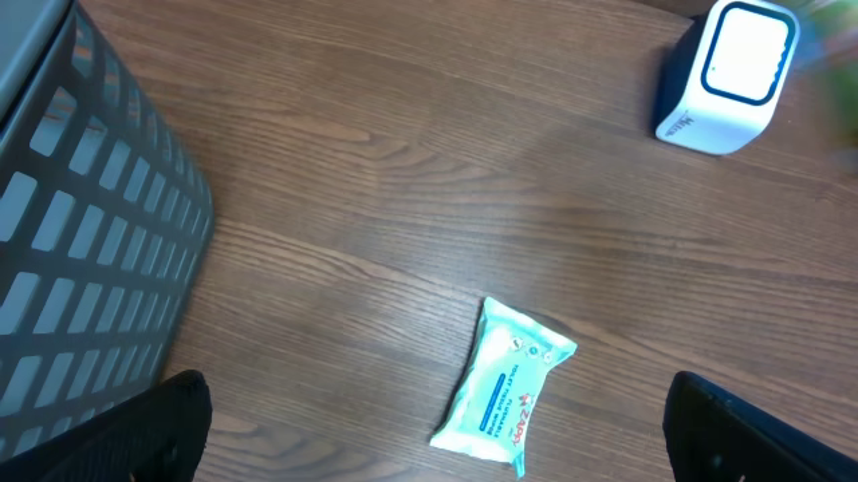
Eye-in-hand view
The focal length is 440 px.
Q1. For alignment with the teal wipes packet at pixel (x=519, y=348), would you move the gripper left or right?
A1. Right.

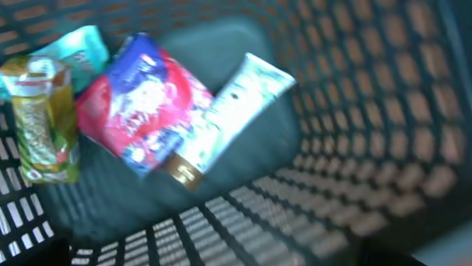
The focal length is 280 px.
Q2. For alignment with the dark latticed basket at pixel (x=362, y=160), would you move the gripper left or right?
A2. Right.

